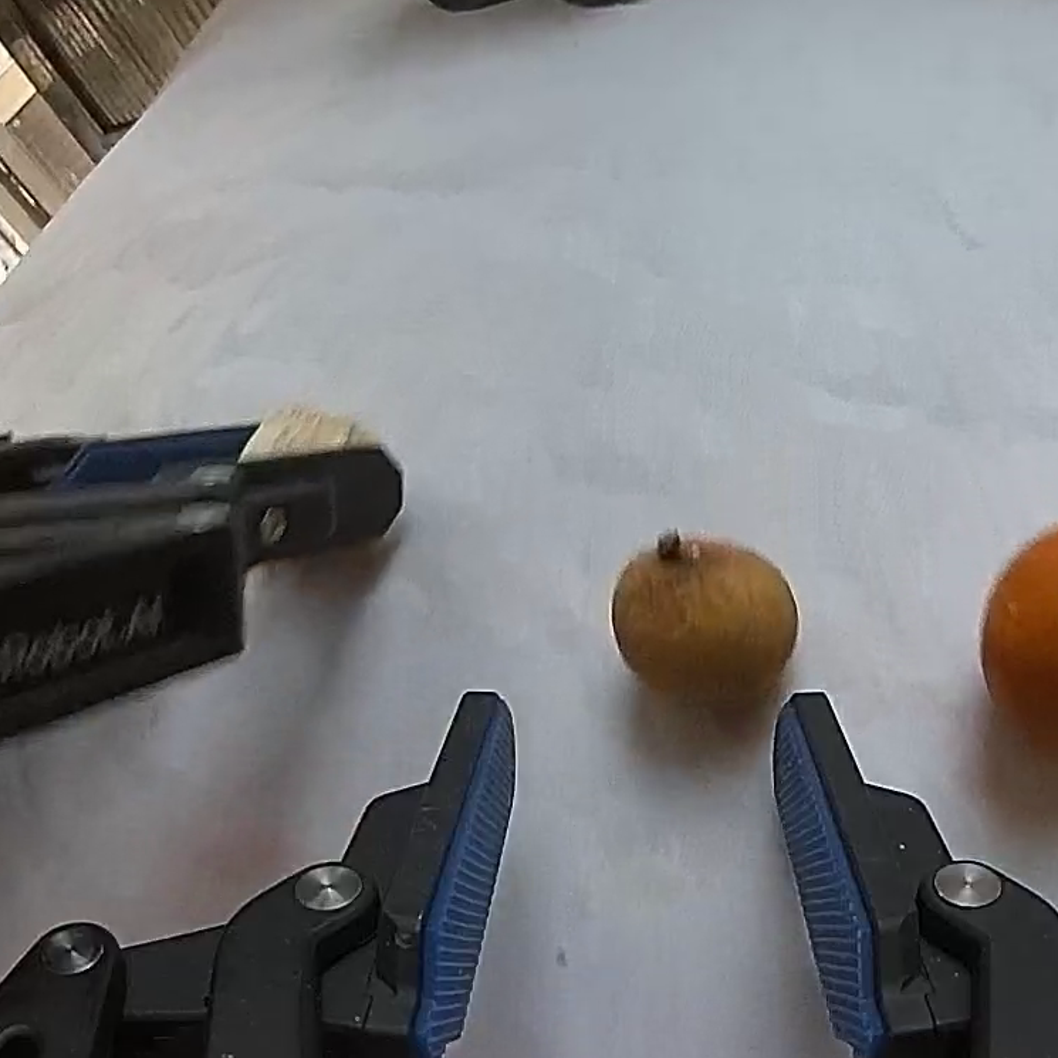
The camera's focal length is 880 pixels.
**Question:** To centre the brown fruit at x=705, y=615 in the next shot, should the wrist yaw left or right? Return JSON.
**Answer:** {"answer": "right"}

**Question:** Suppose you trimmed away the right half of the picture. Would most of the brown fruit at x=705, y=615 remain? Return JSON.
**Answer:** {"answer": "no"}

